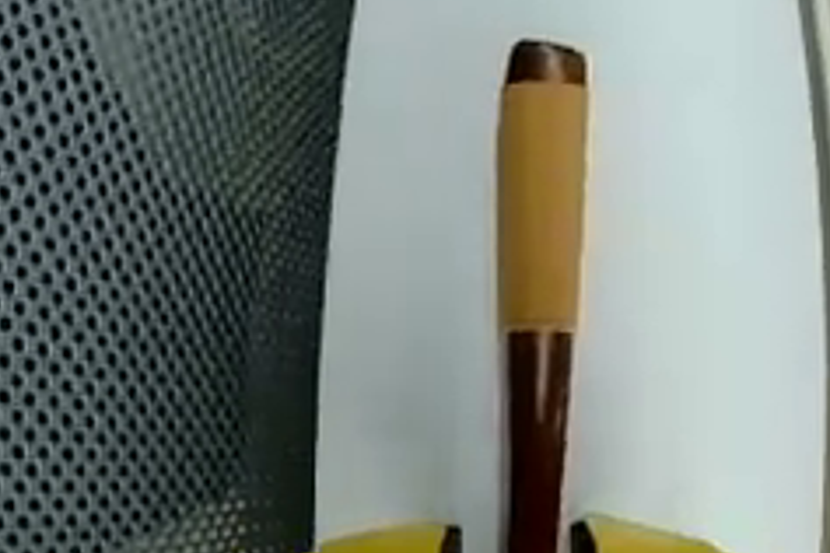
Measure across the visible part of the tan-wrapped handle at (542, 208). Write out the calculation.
True size ~ 5.4 cm
Opposite edges: (542, 43), (542, 327)
Apparent size = 327 - 43 = 284 px
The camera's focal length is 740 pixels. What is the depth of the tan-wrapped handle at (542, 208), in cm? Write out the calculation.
Depth = focal length * true size / apparent size = 740 * 5.4 / 284 = 14.1 cm
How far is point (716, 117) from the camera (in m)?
0.14
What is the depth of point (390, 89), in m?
0.15
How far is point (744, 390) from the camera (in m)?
0.13
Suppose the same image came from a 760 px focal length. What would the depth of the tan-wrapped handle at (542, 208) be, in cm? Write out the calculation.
Depth = focal length * true size / apparent size = 760 * 5.4 / 284 = 14.5 cm
